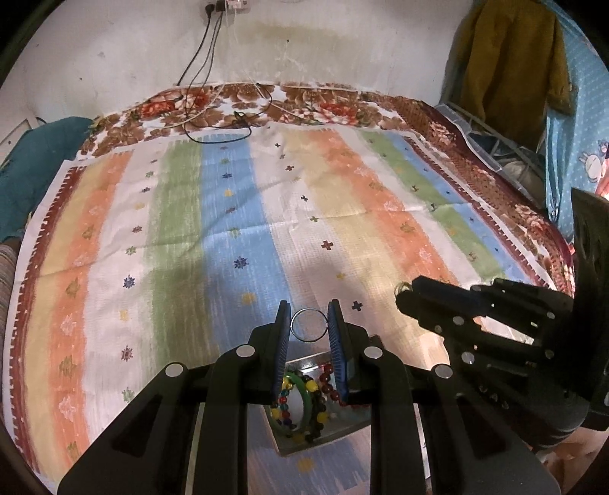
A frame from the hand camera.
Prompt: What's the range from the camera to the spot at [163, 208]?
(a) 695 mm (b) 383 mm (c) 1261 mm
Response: b

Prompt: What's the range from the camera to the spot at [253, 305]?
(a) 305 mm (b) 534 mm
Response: a

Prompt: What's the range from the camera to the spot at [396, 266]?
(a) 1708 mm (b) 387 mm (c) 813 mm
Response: b

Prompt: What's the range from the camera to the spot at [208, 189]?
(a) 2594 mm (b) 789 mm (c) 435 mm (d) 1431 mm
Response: c

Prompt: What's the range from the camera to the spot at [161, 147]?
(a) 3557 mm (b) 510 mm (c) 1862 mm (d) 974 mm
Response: b

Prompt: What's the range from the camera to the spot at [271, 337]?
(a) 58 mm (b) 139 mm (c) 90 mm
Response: c

